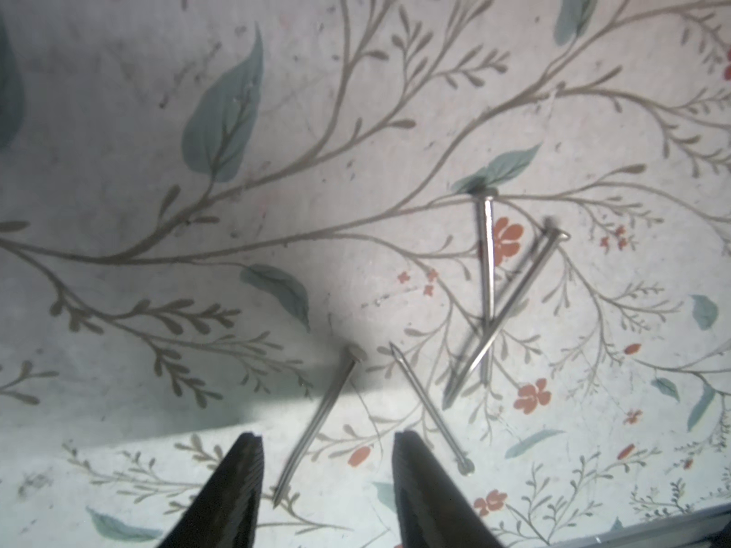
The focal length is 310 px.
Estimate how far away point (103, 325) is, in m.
0.084
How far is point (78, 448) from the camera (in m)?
0.096
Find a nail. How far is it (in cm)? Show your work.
Position in the image: (554, 234)
Endpoints: (450, 406), (559, 229)
Span in pixels = sqrt((559 - 450)^2 + (406 - 229)^2) = 208 px
Real span: about 7.0 cm
Distance from the camera = focal length * real span / span in pixels = 310 * 7.0 / 208 = 10.4 cm
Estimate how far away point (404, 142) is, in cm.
8.2
